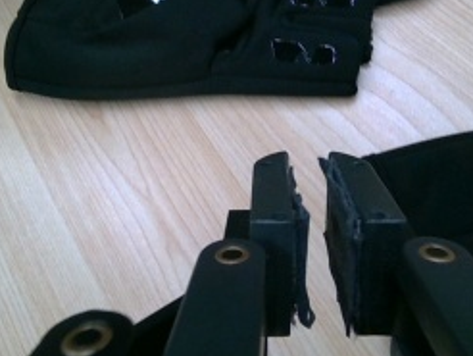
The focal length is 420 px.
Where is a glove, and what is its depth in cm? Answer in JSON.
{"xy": [235, 16], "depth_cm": 20.3}
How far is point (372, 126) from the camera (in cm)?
18.9
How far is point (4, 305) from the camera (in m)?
0.18
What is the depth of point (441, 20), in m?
0.20
